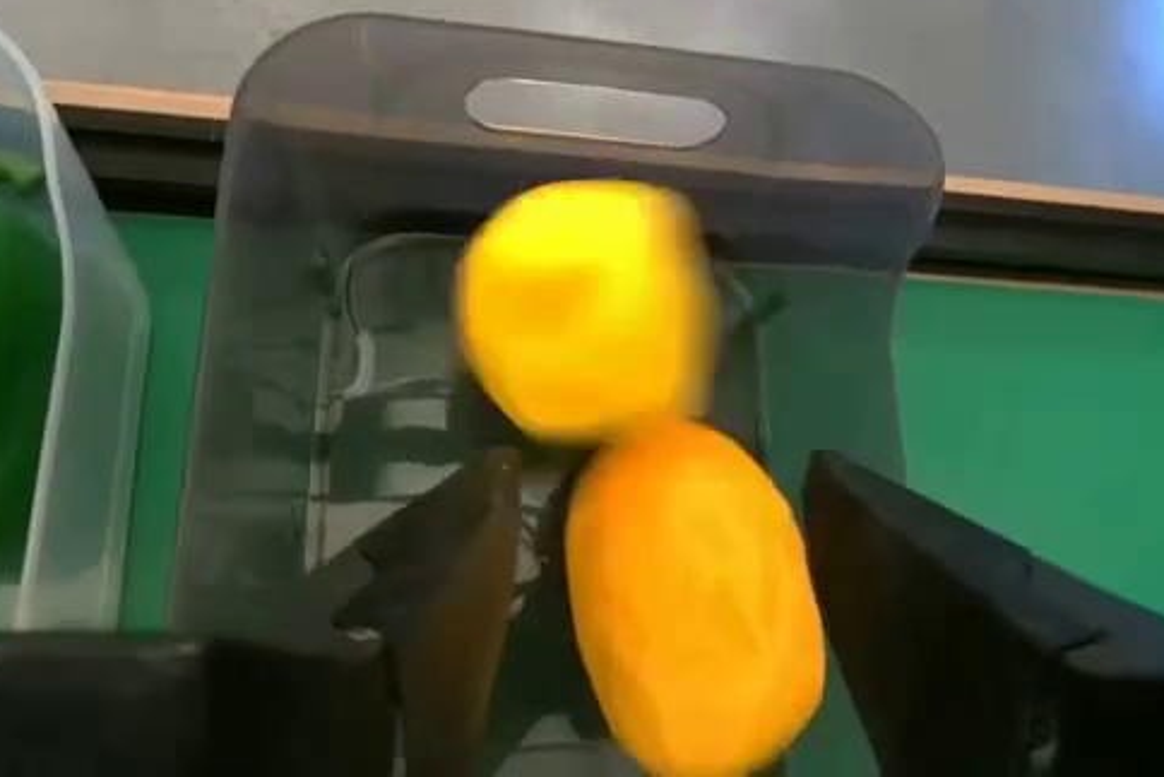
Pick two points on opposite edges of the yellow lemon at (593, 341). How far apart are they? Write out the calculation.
Physical size ≈ 5.4 cm
Opposite edges: (553, 183), (617, 430)
Size in pixels = √((617 - 553)² + (430 - 183)²) = 255 px
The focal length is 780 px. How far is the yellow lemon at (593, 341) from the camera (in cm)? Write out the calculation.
Depth = focal length × physical size / size in pixels = 780 × 5.4 / 255 = 16.5 cm
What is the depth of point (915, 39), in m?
1.319
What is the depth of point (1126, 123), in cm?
135.3
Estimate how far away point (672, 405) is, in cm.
17.0
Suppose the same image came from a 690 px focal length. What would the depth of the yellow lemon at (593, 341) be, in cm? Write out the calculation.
Depth = focal length × physical size / size in pixels = 690 × 5.4 / 255 = 14.6 cm
